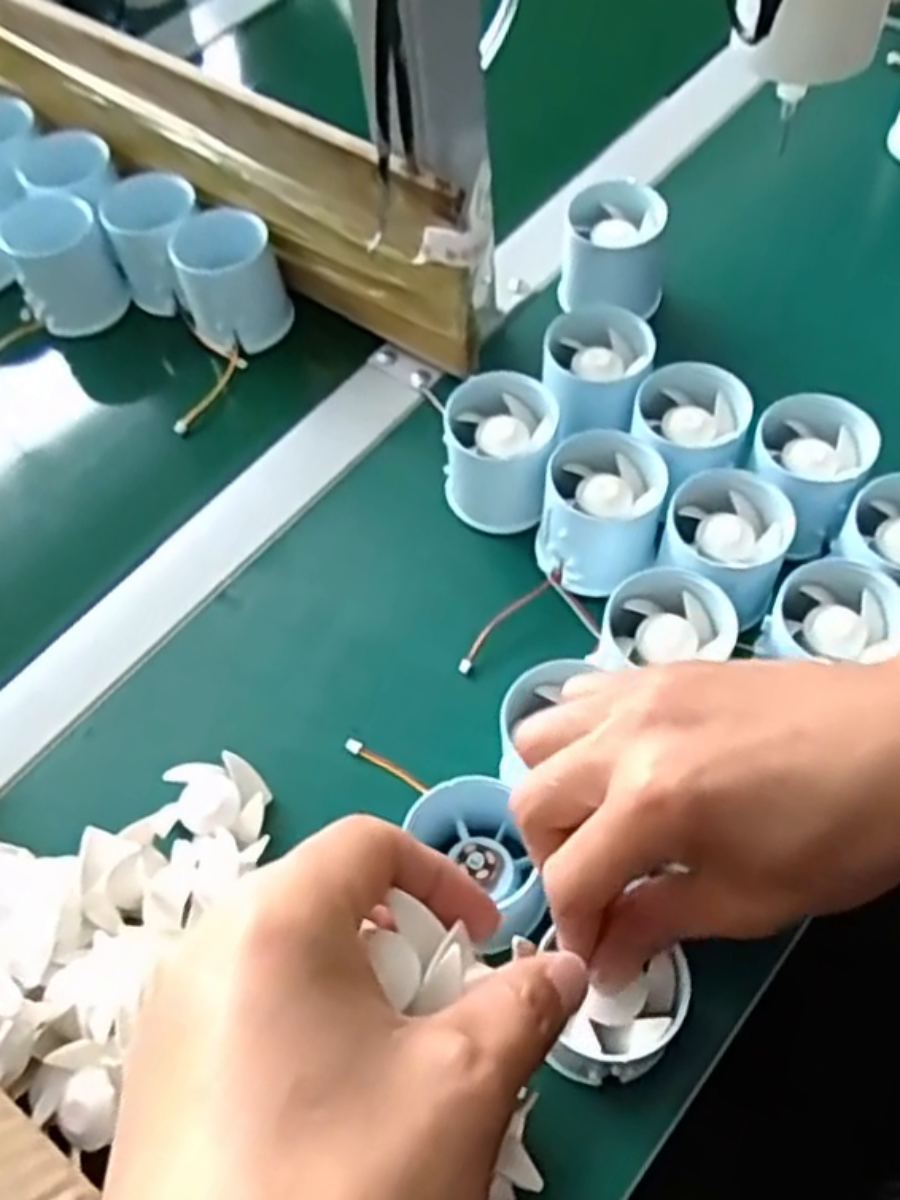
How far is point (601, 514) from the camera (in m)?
0.408
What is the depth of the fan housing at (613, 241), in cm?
51.7
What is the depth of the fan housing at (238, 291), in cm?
52.4
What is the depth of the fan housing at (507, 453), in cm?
45.4
